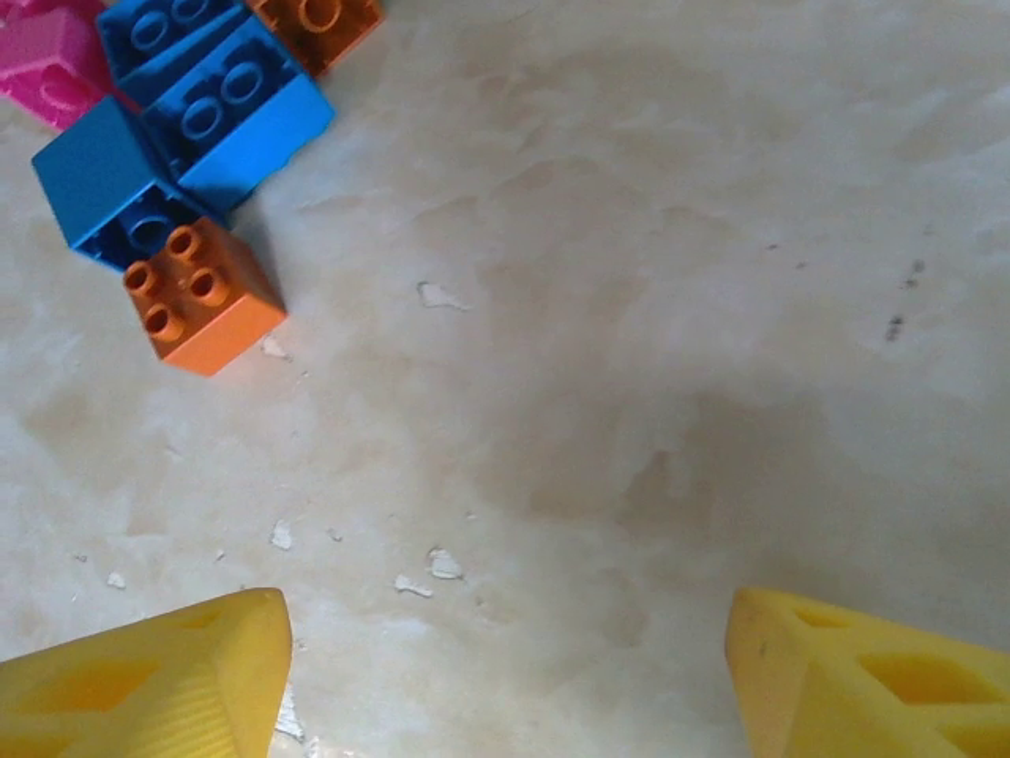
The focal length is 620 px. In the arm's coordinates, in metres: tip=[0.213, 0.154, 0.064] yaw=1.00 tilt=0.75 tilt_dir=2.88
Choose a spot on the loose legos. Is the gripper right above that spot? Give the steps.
Loose legos: at (205, 127)
Where the gripper would land: (573, 593)
Error right in the image ≈ -0.103 m
Error up in the image ≈ 0.132 m
Image right, in the arm's axes = (cos(yaw), sin(yaw)) = (cos(1.00), sin(1.00)) = (0.540, 0.841)
Image up, in the arm's axes = (-sin(yaw), cos(yaw)) = (-0.841, 0.540)
Move = error right * image right + error up * image up = -0.103 * (0.540, 0.841) + 0.132 * (-0.841, 0.540) = (-0.167, -0.015) m
Target = tip + move = (0.213, 0.154) + (-0.167, -0.015) = (0.046, 0.139) m
Distance to move = sqrt((-0.167)^2 + (-0.015)^2) = 0.168 m
Lined up (within 0.02 m)? 0.168 >= 0.02, so no
